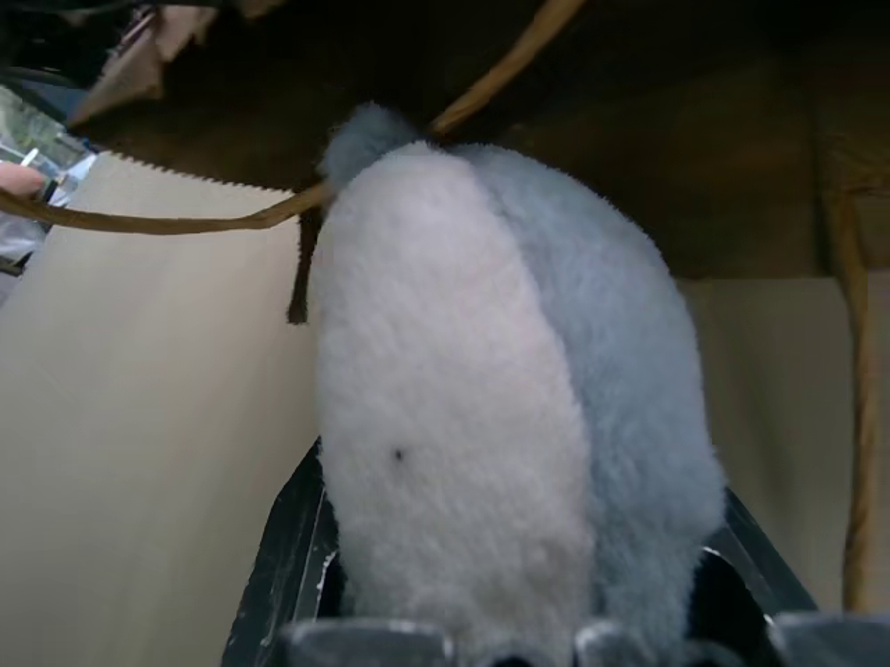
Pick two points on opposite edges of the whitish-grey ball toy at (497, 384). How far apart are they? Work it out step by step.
Actual span ≈ 4.4 cm
Endpoints: (317, 384), (702, 384)
Span in pixels = 702 - 317 = 385 px
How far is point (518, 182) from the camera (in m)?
0.064
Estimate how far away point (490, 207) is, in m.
0.061
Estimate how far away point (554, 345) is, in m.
0.056
